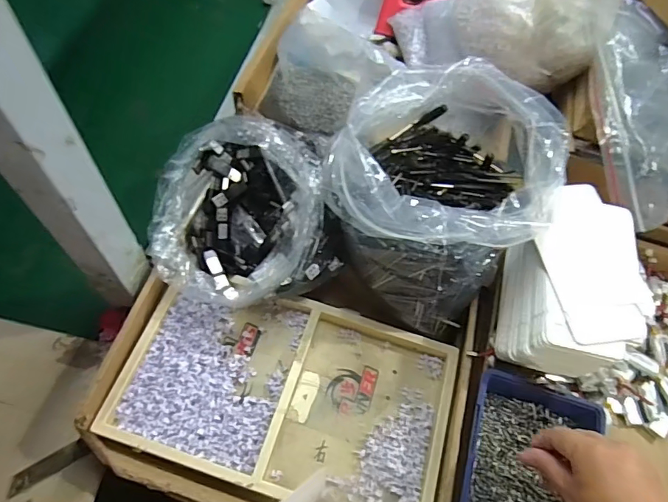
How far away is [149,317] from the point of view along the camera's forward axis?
0.491 m

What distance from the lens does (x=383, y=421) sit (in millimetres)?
474

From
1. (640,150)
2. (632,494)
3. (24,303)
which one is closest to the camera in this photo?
(632,494)

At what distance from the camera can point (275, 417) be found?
1.486 feet

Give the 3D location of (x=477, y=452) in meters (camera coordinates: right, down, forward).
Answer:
(0.137, 0.192, 0.440)

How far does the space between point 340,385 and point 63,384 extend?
28.7cm

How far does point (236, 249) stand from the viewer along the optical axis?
53.7 centimetres

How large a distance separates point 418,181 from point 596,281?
205 millimetres

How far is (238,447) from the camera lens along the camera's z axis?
1.471 ft

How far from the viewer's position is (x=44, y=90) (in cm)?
28.5

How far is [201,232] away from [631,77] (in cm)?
51.1

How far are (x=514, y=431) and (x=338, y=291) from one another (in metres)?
0.236

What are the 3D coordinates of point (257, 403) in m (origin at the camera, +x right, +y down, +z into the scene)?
(-0.078, 0.156, 0.472)

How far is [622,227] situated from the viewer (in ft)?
1.545

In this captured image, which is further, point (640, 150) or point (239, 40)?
point (239, 40)

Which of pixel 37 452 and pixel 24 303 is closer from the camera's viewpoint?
pixel 37 452

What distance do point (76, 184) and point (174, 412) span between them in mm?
240

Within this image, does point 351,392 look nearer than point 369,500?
No

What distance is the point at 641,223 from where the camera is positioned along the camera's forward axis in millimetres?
484

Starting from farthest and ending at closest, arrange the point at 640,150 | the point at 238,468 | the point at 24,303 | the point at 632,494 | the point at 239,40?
the point at 239,40, the point at 24,303, the point at 640,150, the point at 238,468, the point at 632,494

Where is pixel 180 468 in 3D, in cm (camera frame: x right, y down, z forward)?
(-14.3, 20.1, 42.8)

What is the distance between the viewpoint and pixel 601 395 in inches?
19.25

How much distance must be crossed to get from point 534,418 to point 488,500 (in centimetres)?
9.1
